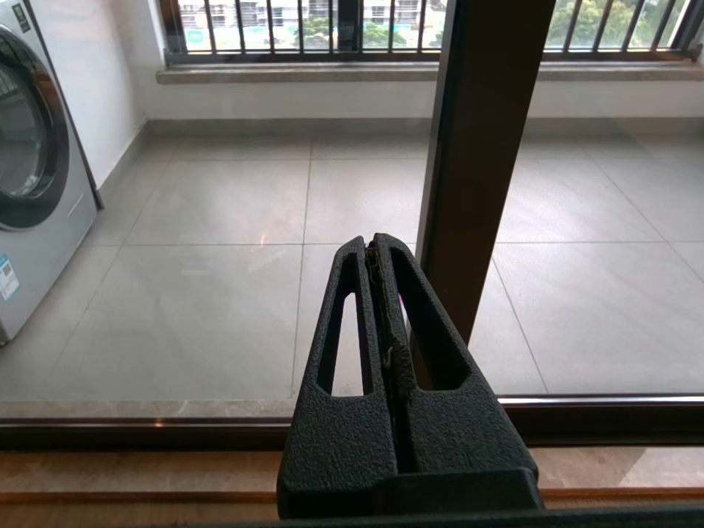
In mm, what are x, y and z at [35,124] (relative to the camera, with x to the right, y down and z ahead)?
(-813, -358, 1154)

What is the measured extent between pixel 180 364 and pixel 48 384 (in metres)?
0.326

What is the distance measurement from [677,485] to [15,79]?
1.632 metres

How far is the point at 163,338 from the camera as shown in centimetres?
119.8

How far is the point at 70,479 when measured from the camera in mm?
875

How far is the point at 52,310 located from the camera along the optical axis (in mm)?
1282

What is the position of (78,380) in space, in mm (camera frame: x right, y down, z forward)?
(-682, 290, 1124)

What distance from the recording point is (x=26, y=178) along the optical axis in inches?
43.41

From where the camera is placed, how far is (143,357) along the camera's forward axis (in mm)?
1161

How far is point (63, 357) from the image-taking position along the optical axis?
3.849 feet

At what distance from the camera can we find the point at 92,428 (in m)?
0.911

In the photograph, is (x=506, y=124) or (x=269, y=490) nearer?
(x=506, y=124)

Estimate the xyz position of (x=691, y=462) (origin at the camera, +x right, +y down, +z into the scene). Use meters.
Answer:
(0.628, 0.368, 0.879)

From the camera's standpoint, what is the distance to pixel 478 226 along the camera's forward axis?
0.576 m

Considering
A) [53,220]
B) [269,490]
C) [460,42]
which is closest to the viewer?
[460,42]

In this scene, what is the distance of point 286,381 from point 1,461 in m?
0.600

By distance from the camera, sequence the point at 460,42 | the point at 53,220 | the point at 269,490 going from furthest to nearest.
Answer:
the point at 53,220
the point at 269,490
the point at 460,42

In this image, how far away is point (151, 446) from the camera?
0.926 m

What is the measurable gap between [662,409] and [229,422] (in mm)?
805

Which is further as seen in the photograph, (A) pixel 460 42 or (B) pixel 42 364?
(B) pixel 42 364

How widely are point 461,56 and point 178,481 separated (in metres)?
0.872

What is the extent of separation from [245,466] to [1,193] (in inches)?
32.24

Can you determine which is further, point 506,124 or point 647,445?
point 647,445
